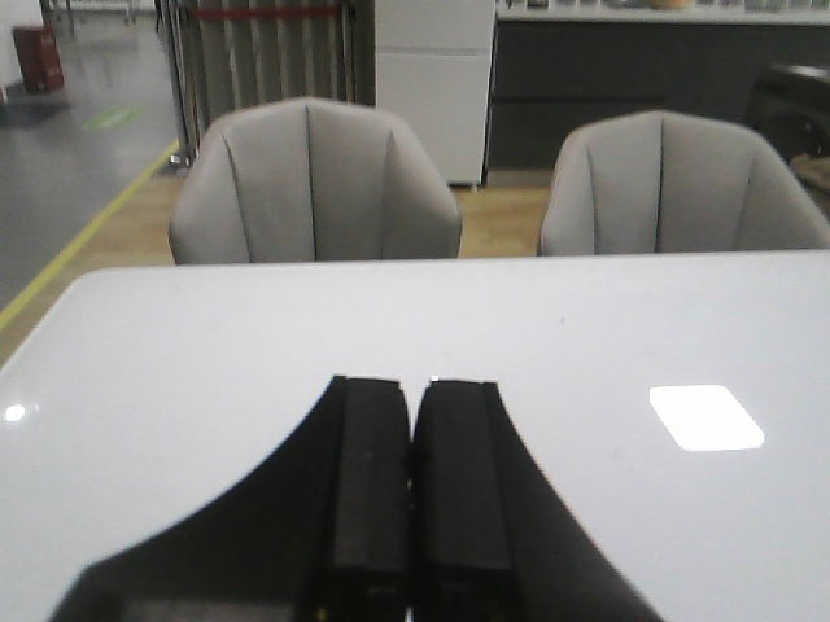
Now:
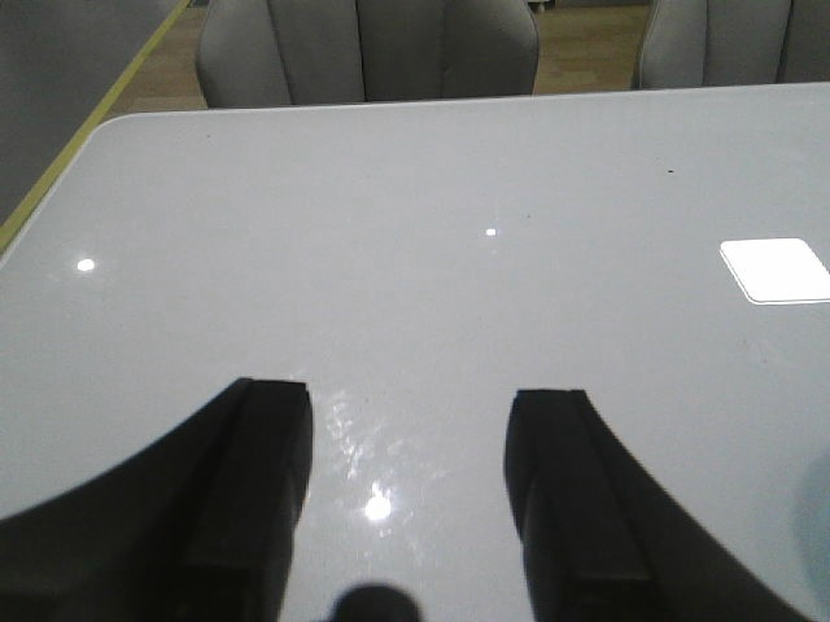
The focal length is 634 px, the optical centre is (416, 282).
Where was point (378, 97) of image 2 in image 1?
[326, 259]
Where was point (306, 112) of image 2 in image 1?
[265, 269]
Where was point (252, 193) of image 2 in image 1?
[215, 335]
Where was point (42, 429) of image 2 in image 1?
[24, 531]
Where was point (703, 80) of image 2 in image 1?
[596, 251]
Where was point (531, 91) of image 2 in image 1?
[456, 256]
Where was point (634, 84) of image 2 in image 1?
[540, 253]
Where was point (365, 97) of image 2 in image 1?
[315, 258]
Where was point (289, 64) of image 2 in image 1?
[250, 229]
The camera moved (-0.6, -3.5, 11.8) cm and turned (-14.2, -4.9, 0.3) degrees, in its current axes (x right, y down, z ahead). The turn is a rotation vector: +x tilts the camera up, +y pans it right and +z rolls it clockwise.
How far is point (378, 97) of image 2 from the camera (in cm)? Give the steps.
Match in image 1: (326, 259)
Lens distortion: small
With the camera's turn undone = (326, 259) rotated by (14.2, 4.9, -0.3) degrees = (378, 98)
Parallax in y = 98 - 97 = 1 px, too small to triangulate
Estimated depth ≈ 108.1 cm
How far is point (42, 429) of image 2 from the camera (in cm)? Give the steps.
Match in image 1: (24, 531)
Lens distortion: small
With the camera's turn undone = (24, 531) rotated by (14.2, 4.9, -0.3) degrees = (117, 357)
Parallax in x = 117 - 42 = 75 px
Pixels from centre = 117 - 416 = -299 px
Depth = (focal length × move right - pixels from centre × move ahead) / parallax = (634 × (-0.6) - (-299) × 11.8) / 75 = (-380.4 - (-3528.2)) / 75 = 3147.8 / 75 = 42.0 cm
